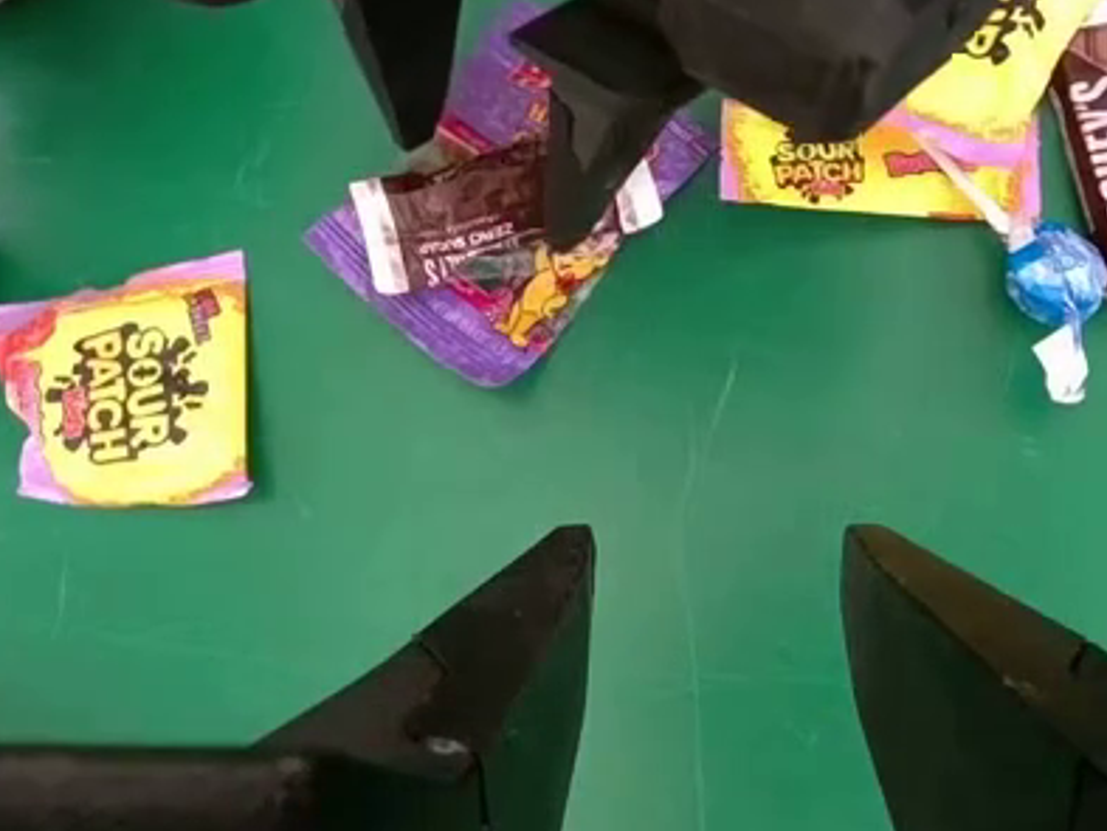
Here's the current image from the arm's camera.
Could you check if the yellow packet near (119, 361) is to the left or right of the purple packet near (488, 319) in this image? Answer: left
Would the yellow packet near (119, 361) be too wide to fit between fingers spread 43 millimeters apart? Answer: yep
